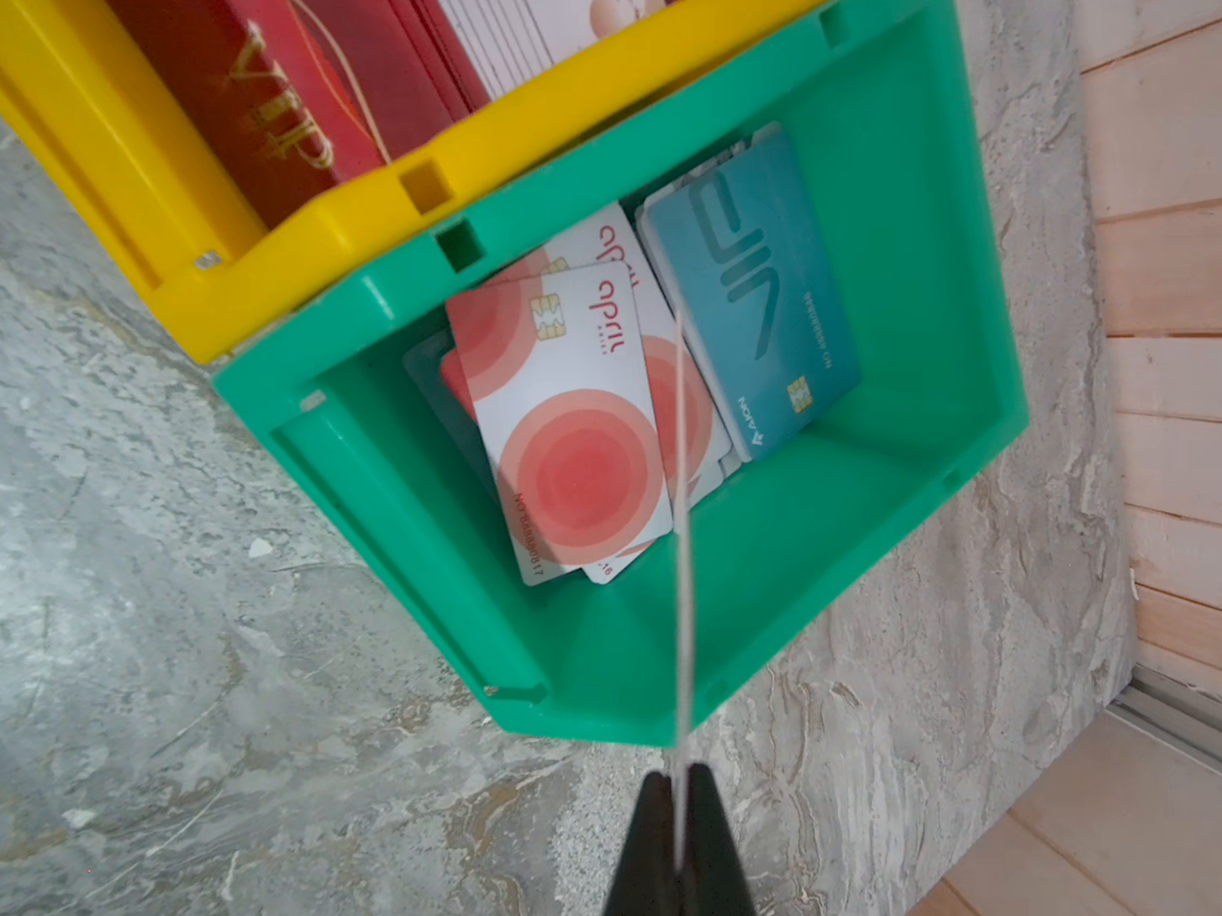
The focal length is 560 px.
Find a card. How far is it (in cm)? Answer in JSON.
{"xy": [547, 334], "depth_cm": 16.4}
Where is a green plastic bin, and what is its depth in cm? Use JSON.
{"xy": [558, 650], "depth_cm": 17.3}
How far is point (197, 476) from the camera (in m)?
0.15
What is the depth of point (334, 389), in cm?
12.3
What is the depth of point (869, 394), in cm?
20.6
